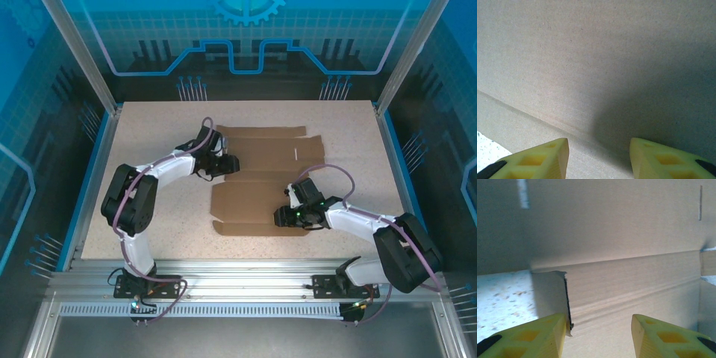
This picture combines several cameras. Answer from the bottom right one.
gripper to the box at (x=626, y=253) move?? left right up down fwd back
(in cm) 3.3 centimeters right, 0.8 centimeters up and 9.9 centimeters forward to reach the box at (x=626, y=253).
